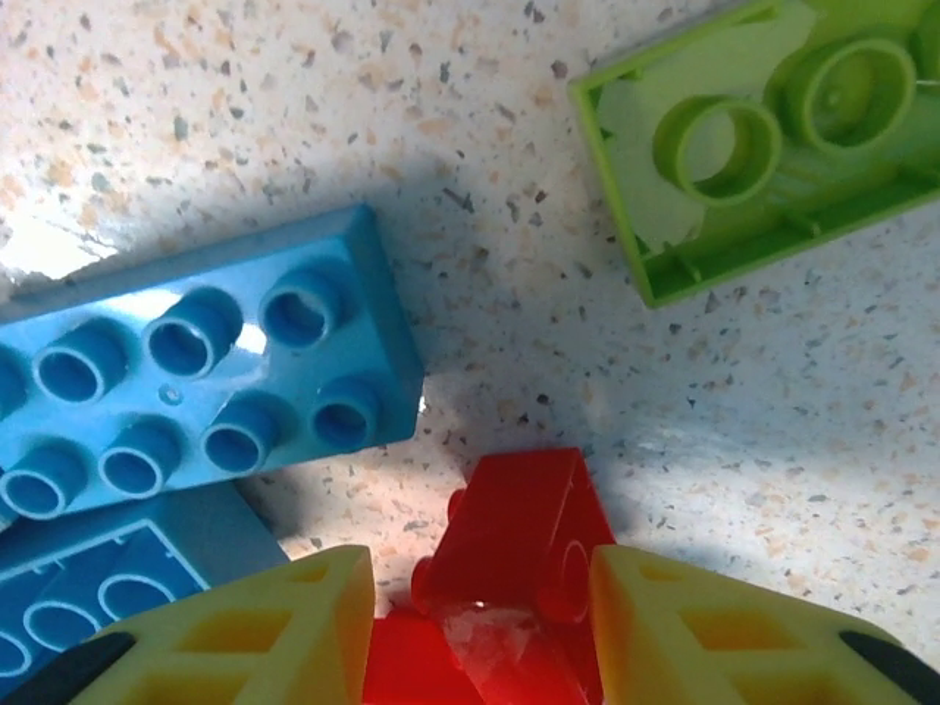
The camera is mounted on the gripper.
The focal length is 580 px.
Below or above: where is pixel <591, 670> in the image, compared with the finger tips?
Pixel <591, 670> appears below the finger tips in the image.
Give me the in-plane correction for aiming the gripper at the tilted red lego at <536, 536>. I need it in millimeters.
8 millimetres right and 12 millimetres up, roughly.
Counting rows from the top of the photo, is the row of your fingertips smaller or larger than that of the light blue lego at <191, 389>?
The row number is larger for the fingertips.
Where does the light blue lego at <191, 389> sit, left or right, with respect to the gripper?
For the light blue lego at <191, 389>, it's left.
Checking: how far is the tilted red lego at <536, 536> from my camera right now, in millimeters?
The tilted red lego at <536, 536> sits about 83 millimetres away.
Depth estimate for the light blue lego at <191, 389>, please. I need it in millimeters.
Depth: 81 millimetres.
